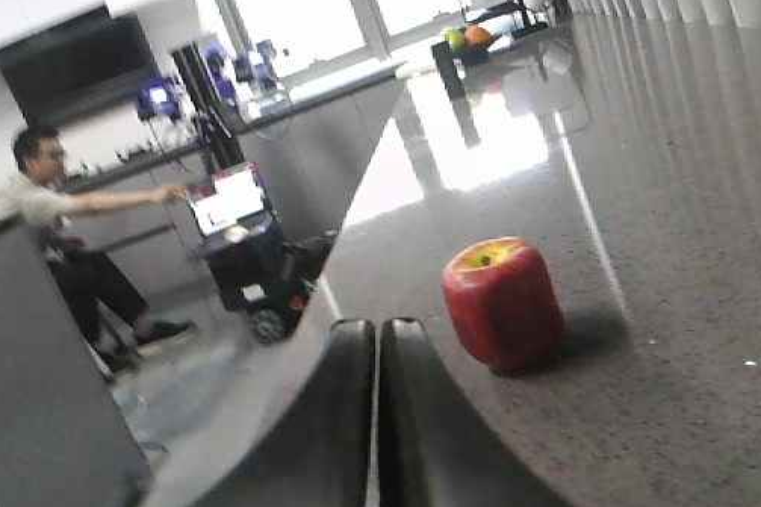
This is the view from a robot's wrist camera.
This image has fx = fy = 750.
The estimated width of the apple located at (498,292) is 6 cm.
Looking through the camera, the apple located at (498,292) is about 40 cm away.
